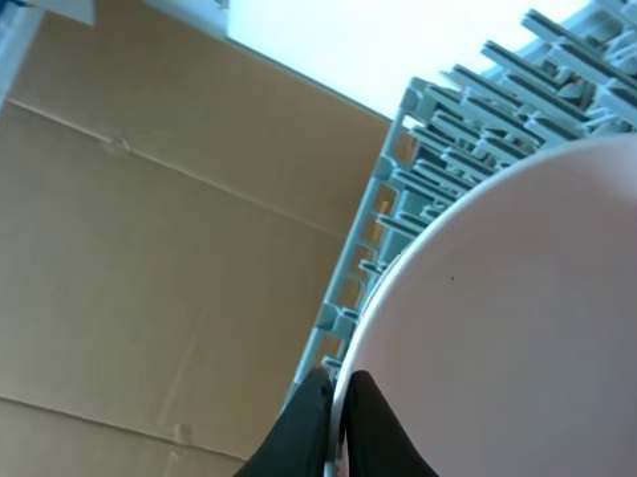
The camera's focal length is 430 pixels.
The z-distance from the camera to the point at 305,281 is 27.3 inches.
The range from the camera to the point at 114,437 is 24.8 inches.
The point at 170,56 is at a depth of 25.7 inches.
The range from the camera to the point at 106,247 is 24.8 inches.
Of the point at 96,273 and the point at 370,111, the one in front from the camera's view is the point at 96,273.
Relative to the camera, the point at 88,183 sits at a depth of 24.6 inches.
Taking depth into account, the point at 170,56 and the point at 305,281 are 15.7 inches apart.
